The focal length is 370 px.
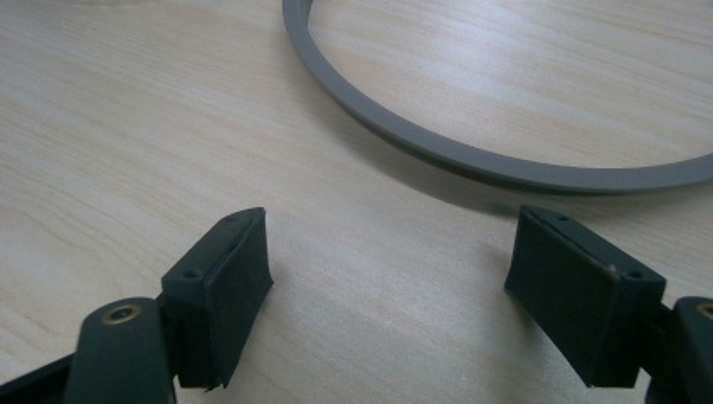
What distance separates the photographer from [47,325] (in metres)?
0.102

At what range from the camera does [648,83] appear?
145mm

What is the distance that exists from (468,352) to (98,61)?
185mm

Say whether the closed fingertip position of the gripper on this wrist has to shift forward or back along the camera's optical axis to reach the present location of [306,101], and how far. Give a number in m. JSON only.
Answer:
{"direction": "forward", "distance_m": 0.031}

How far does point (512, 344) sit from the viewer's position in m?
0.098

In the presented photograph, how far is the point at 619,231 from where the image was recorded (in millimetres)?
114

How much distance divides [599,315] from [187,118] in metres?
0.142

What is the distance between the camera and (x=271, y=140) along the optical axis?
0.134 metres

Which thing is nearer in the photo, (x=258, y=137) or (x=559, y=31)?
(x=258, y=137)

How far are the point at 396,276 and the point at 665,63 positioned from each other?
148 millimetres

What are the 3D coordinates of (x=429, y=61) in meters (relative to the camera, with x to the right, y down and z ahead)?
(0.031, -0.059, 0.154)

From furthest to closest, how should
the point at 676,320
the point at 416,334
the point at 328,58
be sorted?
1. the point at 328,58
2. the point at 416,334
3. the point at 676,320

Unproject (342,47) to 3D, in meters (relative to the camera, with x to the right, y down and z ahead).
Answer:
(-0.006, -0.067, 0.159)

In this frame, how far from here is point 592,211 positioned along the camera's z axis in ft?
0.384

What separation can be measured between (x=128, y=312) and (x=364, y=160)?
8.6cm

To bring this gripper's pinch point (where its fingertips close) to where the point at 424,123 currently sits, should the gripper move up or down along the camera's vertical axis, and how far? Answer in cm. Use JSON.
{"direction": "up", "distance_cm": 3.6}

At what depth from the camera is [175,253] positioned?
0.113 meters

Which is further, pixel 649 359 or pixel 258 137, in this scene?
pixel 258 137

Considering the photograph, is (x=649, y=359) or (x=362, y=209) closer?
(x=649, y=359)

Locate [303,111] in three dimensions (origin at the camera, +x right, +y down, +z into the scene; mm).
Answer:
(-20, -35, 141)

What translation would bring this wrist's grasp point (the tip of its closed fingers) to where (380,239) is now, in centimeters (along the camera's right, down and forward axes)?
(-0.1, 0.5, 0.1)

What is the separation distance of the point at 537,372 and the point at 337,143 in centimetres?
9.3

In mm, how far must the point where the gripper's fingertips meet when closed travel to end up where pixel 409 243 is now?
10

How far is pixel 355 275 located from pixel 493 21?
0.136 meters

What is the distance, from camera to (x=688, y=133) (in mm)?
132

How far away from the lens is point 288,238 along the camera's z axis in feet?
0.376

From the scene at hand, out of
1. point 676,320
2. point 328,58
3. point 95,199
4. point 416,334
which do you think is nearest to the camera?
point 676,320
